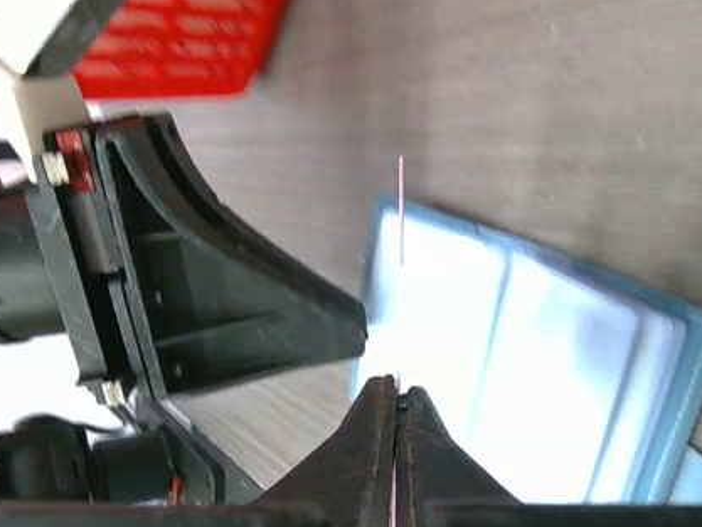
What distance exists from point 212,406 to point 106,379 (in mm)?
283

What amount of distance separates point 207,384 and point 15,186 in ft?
0.330

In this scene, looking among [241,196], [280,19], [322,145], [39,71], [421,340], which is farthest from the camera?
[241,196]

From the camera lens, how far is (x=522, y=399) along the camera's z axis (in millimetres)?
228

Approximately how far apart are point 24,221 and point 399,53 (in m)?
0.168

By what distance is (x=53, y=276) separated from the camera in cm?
23.0

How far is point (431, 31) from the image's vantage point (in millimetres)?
281

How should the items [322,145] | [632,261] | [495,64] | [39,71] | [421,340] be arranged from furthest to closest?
[322,145], [421,340], [495,64], [39,71], [632,261]

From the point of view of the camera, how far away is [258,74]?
419 mm

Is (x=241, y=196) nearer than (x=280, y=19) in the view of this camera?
No

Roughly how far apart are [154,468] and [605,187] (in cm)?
45.6

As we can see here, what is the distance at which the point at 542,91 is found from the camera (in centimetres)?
23.2

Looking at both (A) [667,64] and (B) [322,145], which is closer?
(A) [667,64]

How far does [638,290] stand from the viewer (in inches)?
7.88

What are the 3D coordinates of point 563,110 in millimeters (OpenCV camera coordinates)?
(73, -53, 225)

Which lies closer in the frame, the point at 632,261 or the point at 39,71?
the point at 632,261

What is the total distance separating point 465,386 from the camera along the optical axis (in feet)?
0.833

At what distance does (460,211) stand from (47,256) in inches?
6.00

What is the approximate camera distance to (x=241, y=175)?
17.52 inches

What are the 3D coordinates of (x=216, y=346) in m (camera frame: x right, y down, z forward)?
(-0.051, 0.032, 0.256)

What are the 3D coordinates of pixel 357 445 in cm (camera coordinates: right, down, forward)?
(0.1, 2.8, 10.0)

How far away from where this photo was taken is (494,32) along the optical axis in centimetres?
25.1

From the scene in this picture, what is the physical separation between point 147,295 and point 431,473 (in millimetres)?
173
